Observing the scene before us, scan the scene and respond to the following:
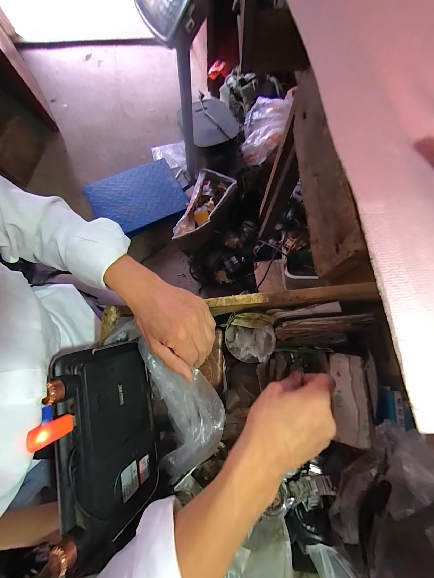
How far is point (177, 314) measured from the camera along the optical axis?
26.3 cm

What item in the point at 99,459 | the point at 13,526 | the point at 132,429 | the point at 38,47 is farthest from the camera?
the point at 38,47

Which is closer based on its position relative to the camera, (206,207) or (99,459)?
(99,459)

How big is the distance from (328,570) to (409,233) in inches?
13.51

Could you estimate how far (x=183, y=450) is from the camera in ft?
0.833

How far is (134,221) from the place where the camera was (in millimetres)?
995

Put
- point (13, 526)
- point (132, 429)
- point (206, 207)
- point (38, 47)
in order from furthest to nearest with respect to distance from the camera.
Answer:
point (38, 47) > point (206, 207) > point (13, 526) > point (132, 429)

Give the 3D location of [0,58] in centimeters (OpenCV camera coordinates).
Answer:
(-96.6, -103.1, 94.4)

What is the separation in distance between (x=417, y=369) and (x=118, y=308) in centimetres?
35.7

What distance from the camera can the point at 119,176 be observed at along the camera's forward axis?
1.052 metres

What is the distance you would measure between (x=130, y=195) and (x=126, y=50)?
93.3 cm

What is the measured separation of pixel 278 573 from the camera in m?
0.224

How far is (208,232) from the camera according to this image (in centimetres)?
100.7

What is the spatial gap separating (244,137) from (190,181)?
361 millimetres

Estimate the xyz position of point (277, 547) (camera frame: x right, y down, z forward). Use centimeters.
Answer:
(6.7, 28.7, 23.4)

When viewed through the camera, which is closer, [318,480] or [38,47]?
[318,480]

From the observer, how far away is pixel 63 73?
3.822ft

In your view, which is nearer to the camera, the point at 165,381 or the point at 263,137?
the point at 165,381

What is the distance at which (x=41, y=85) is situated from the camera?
3.841ft

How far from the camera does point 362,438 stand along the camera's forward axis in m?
0.258

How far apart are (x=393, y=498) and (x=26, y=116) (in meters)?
1.917

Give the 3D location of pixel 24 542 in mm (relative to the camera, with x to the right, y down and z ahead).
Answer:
(-497, 654, 544)

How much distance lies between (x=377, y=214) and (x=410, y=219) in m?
0.030
